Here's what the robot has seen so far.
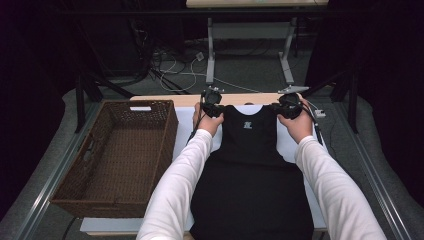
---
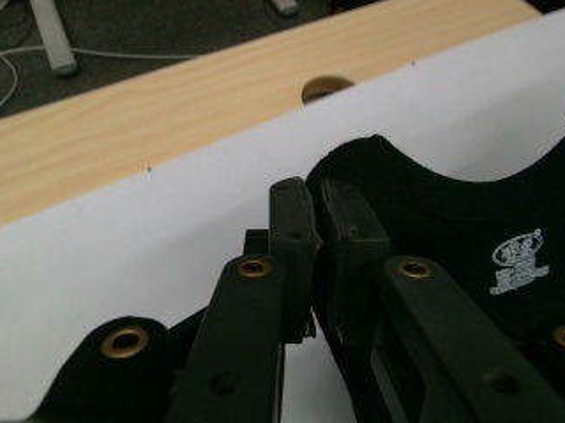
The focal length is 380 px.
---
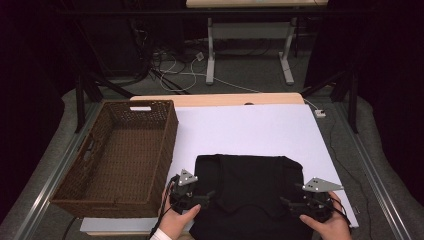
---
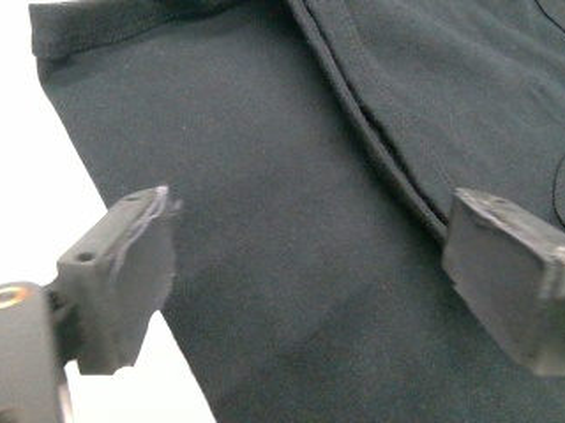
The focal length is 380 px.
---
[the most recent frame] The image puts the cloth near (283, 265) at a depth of 10.5 centimetres.
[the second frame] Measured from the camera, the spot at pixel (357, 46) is 32.7 centimetres away.
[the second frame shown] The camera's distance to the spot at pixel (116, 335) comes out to 6.1 centimetres.
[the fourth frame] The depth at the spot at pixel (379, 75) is 16.3 centimetres.
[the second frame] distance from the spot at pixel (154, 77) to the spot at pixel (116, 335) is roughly 27.3 centimetres
